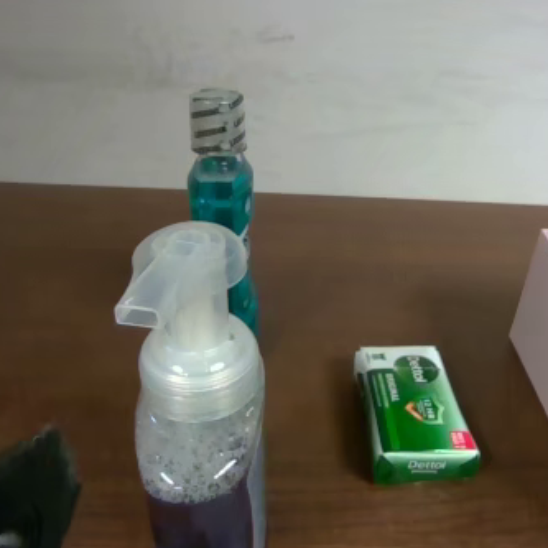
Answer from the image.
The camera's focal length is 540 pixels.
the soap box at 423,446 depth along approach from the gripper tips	14.2 cm
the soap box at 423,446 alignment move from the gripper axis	right: 4.7 cm, then down: 14.0 cm
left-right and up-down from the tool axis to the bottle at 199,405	left: 4.1 cm, then down: 4.0 cm
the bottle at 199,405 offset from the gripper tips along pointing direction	5.8 cm
